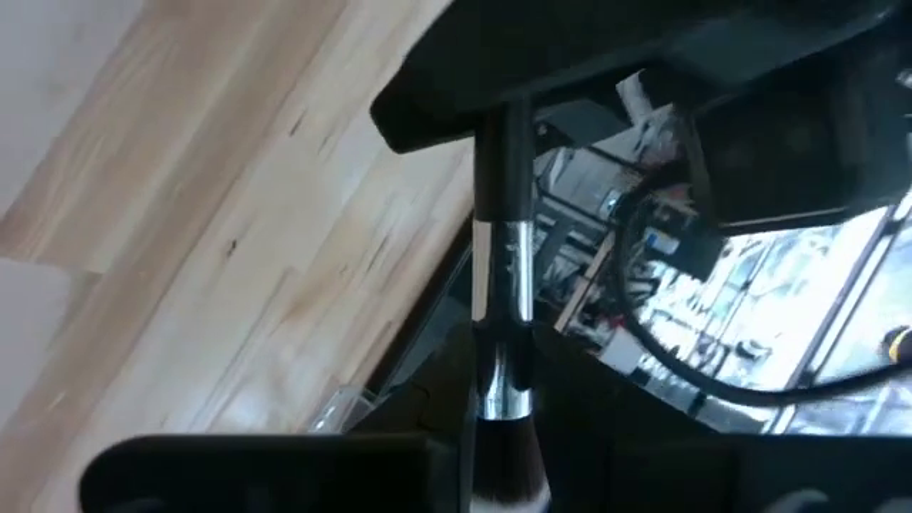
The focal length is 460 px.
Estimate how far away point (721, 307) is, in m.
2.96
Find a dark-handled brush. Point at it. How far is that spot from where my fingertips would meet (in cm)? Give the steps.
Where the fingertips would meet: pixel (502, 337), depth ≈ 10.9 cm
Dark-handled brush: pixel (508, 428), depth ≈ 9.9 cm
Ahead = object depth − fingertip depth = 9.9 − 10.9 = -1.0 cm
Right of the fingertips ≈ 0.0 cm
Down from the fingertips ≈ 1.8 cm
Total distance = √(ahead² + right² + down²) = √((-1.0)² + 0.0² + 1.8²) = 2.1 cm
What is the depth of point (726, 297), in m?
2.96
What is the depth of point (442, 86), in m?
0.08
